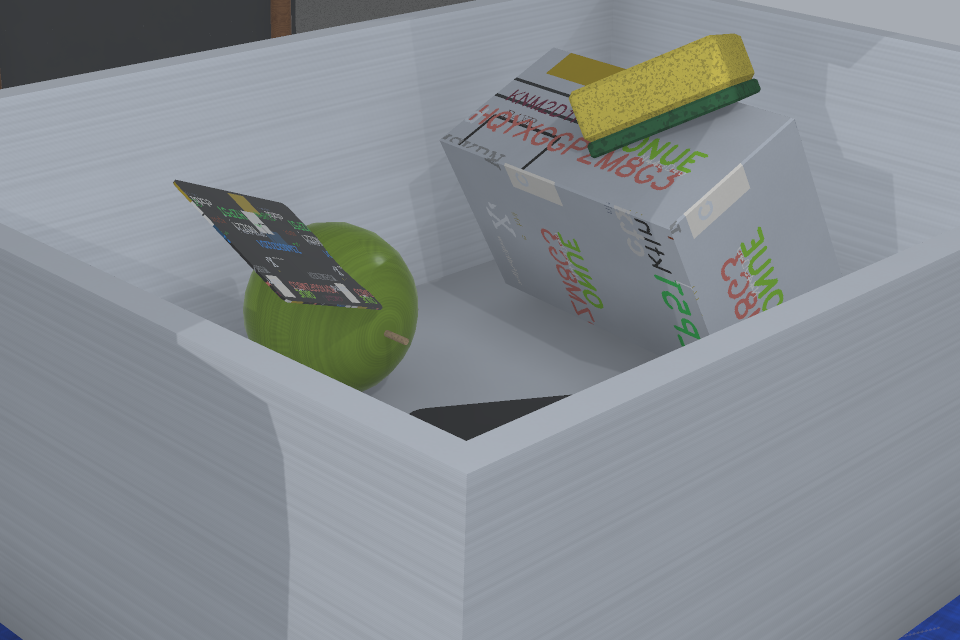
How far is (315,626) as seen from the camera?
37.0 centimetres

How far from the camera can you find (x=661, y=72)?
1.984 feet

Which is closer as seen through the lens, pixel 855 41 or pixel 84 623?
pixel 84 623

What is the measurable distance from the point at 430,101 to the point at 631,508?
36.5 centimetres

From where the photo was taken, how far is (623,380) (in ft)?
1.19

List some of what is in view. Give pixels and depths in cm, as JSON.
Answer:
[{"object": "box", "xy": [642, 210], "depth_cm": 58.5}]

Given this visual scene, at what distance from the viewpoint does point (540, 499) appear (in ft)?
1.12

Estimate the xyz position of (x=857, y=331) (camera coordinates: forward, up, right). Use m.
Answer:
(0.417, -0.003, 0.094)

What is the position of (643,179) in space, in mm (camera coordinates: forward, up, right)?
(598, 50, 58)

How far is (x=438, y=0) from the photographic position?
18.902 ft

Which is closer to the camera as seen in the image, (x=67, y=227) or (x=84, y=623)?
(x=84, y=623)

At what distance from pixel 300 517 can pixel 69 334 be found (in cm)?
8.8

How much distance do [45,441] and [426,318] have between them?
276 mm

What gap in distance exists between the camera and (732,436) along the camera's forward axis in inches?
15.26

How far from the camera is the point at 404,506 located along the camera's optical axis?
13.25 inches

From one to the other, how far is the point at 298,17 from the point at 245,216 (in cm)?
502.8

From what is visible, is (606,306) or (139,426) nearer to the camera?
(139,426)

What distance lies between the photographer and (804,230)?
2.024 ft
